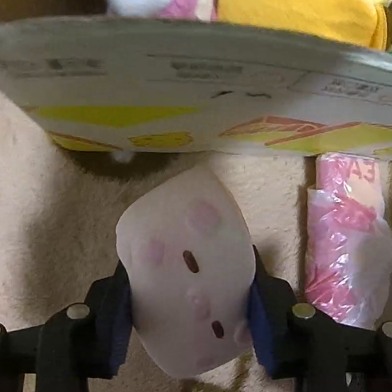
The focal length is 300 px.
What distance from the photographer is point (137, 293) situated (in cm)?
9.7

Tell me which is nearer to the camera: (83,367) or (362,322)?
(83,367)

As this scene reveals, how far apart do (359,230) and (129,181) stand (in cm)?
12.1

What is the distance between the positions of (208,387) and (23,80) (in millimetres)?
163

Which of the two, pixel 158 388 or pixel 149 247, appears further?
pixel 158 388

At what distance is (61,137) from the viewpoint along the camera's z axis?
119 millimetres

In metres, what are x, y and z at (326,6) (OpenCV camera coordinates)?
(0.050, -0.071, 0.091)

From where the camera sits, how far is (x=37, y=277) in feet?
0.452

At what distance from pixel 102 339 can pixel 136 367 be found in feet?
0.278

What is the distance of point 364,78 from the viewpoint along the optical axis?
0.061 meters

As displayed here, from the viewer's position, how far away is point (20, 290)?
13.5 cm

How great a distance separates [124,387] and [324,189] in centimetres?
14.6

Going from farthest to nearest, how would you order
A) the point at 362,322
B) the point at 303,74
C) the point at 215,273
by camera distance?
the point at 362,322 > the point at 215,273 > the point at 303,74

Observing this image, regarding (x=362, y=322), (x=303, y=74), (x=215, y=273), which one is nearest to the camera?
(x=303, y=74)

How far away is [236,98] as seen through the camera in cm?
8.0

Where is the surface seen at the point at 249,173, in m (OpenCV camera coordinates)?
(0.028, -0.012, 0.162)

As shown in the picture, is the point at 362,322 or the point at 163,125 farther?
the point at 362,322

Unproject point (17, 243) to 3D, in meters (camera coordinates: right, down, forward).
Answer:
(-0.093, 0.026, 0.139)

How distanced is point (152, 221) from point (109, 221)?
54mm

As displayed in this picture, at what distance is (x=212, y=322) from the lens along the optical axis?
0.097 m

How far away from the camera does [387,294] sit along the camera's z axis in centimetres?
14.3

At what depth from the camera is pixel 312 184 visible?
0.541ft

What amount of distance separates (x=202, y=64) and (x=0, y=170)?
0.452 feet
